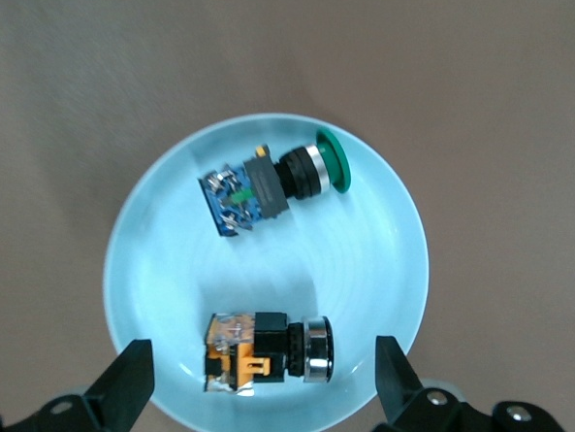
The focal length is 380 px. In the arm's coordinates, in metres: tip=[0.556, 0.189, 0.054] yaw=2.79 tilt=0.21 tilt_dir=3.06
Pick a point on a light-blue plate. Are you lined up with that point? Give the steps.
Light-blue plate: at (384, 256)
Spot straight below the gripper: (254, 311)
Error right in the image ≈ 0.085 m
Error up in the image ≈ 0.024 m
Image right, in the arm's axes = (cos(yaw), sin(yaw)) = (cos(2.79), sin(2.79)) = (-0.939, 0.344)
Image up, in the arm's axes = (-sin(yaw), cos(yaw)) = (-0.344, -0.939)
Move = error right · image right + error up · image up = 0.085 · (-0.939, 0.344) + 0.024 · (-0.344, -0.939) = (-0.088, 0.007) m
Target = tip + move = (0.556, 0.189) + (-0.088, 0.007) = (0.468, 0.196) m
Distance to move = √((-0.088)² + 0.007²) = 0.088 m
Lined up (within 0.02 m)? 0.088 ≥ 0.02, so no
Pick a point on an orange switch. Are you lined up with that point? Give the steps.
Orange switch: at (266, 351)
Spot straight below the gripper: (254, 311)
Error right in the image ≈ 0.003 m
Error up in the image ≈ -0.015 m
Image right, in the arm's axes = (cos(yaw), sin(yaw)) = (cos(2.79), sin(2.79)) = (-0.939, 0.344)
Image up, in the arm's axes = (-sin(yaw), cos(yaw)) = (-0.344, -0.939)
Move = error right · image right + error up · image up = 0.003 · (-0.939, 0.344) + (-0.015) · (-0.344, -0.939) = (0.002, 0.015) m
Target = tip + move = (0.556, 0.189) + (0.002, 0.015) = (0.558, 0.204) m
Distance to move = √(0.002² + 0.015²) = 0.015 m
Lined up (within 0.02 m)? 0.015 < 0.02, so yes
